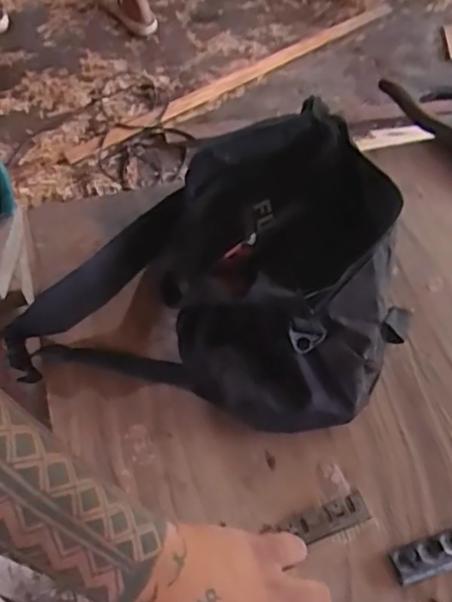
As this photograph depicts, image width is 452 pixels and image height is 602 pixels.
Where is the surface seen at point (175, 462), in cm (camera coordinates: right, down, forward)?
(-5.3, 17.0, 61.3)

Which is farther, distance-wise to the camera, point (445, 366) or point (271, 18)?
point (271, 18)

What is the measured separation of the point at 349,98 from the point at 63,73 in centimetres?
90.2

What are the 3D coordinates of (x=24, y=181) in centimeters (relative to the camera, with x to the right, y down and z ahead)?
(-55.3, -32.7, 165.7)

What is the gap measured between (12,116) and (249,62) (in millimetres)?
767

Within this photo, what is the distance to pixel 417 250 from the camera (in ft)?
2.47

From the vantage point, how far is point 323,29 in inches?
84.65

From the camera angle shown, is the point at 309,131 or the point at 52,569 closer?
the point at 52,569

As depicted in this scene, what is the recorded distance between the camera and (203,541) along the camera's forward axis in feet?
1.14

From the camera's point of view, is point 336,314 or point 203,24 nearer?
point 336,314

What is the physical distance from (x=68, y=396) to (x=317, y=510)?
0.29m

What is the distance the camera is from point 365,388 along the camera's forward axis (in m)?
0.62

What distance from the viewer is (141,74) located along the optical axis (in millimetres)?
1905

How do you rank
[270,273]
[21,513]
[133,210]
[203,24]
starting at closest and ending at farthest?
1. [21,513]
2. [270,273]
3. [133,210]
4. [203,24]

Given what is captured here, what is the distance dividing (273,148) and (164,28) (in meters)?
1.44

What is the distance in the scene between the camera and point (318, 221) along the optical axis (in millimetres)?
676

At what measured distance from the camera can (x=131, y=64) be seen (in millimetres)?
1905

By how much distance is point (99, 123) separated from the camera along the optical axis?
5.821 ft

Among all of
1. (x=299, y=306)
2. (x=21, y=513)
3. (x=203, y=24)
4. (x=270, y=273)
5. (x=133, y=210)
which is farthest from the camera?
(x=203, y=24)

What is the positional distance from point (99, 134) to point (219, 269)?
1.24 metres

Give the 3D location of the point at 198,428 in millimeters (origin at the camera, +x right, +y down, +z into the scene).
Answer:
(-29, 136, 624)

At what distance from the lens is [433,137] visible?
831 mm

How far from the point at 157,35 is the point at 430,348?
161.8 centimetres
